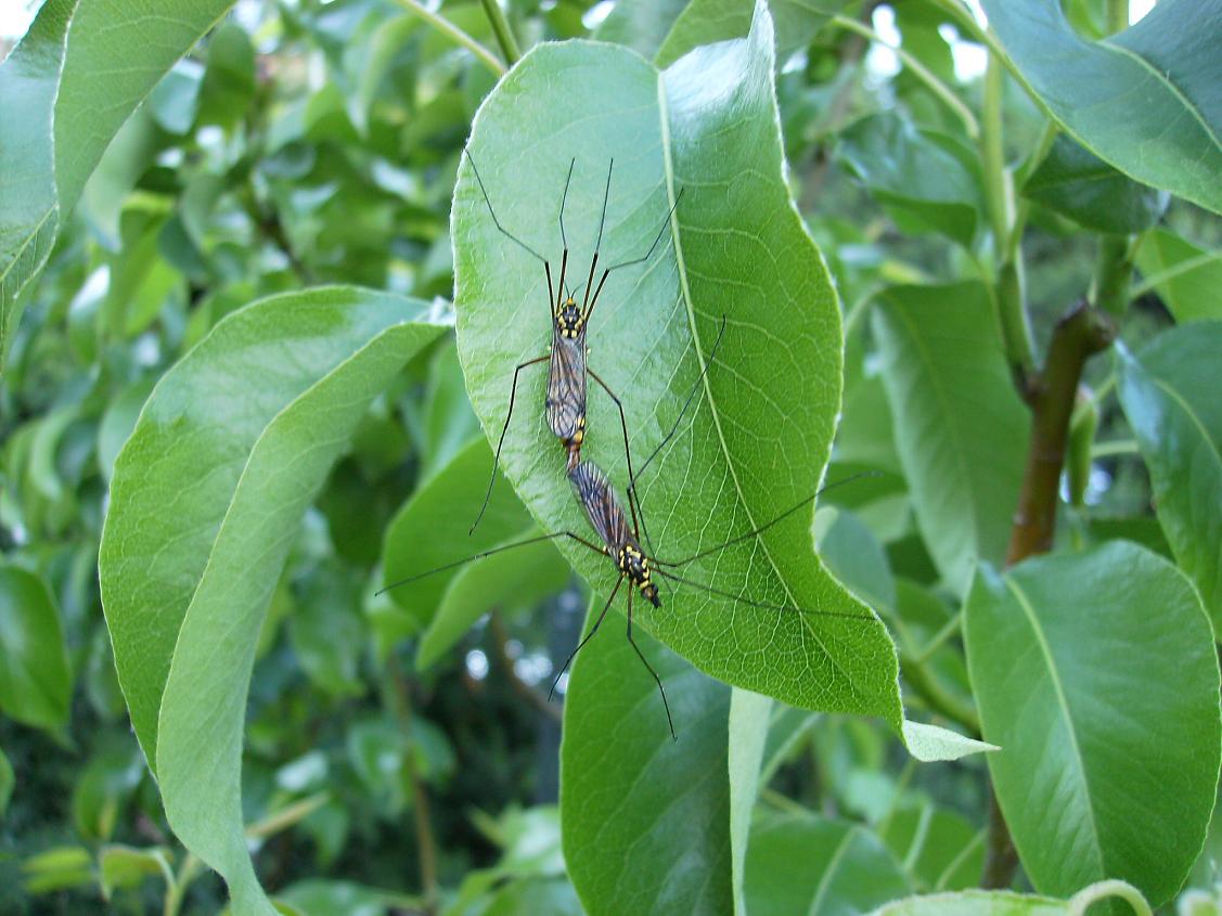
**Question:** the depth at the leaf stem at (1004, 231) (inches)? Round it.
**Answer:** Somewhere near 9 in.

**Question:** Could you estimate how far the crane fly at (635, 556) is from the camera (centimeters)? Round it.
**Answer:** Looks like 17 cm.

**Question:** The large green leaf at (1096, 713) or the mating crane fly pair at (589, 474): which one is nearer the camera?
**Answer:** The mating crane fly pair sits closer.

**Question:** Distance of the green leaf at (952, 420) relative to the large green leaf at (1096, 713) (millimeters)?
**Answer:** Around 77 mm, point to point.

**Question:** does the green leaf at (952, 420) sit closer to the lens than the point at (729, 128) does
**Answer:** No.

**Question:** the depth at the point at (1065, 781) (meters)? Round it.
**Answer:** That's 0.19 m.

